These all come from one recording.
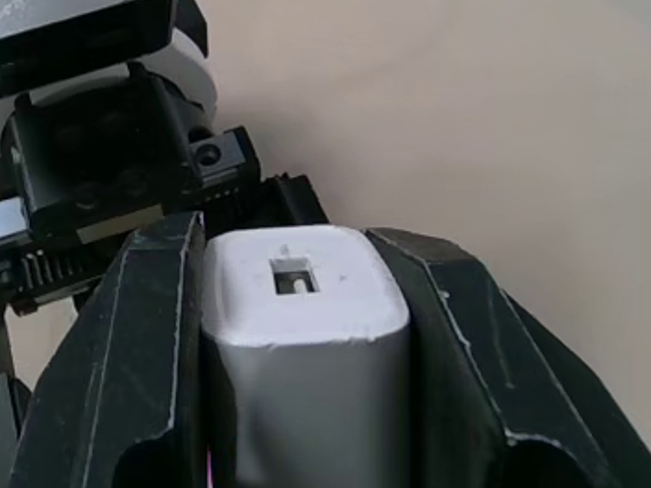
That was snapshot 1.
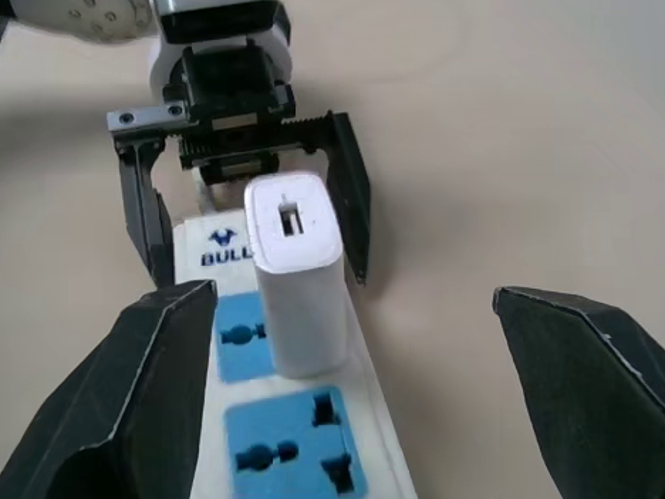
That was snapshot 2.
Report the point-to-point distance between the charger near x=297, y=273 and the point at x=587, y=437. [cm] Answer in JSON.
{"estimate_cm": 7.7}
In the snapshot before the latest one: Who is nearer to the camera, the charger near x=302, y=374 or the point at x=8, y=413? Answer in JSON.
{"estimate": "charger near x=302, y=374"}
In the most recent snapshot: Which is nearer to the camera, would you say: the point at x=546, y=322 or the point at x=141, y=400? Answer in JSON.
{"estimate": "point at x=141, y=400"}
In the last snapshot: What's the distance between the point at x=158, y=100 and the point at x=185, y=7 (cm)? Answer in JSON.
{"estimate_cm": 8.0}
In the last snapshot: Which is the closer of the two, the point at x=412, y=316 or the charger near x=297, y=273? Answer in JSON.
{"estimate": "charger near x=297, y=273"}
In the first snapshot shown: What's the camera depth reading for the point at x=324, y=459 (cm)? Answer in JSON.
{"estimate_cm": 7.7}
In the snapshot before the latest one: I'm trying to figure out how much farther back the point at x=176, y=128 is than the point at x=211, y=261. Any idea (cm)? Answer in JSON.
{"estimate_cm": 6.5}
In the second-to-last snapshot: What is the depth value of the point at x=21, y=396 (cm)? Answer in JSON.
{"estimate_cm": 13.4}
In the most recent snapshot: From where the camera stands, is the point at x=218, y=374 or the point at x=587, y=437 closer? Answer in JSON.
{"estimate": "point at x=587, y=437"}
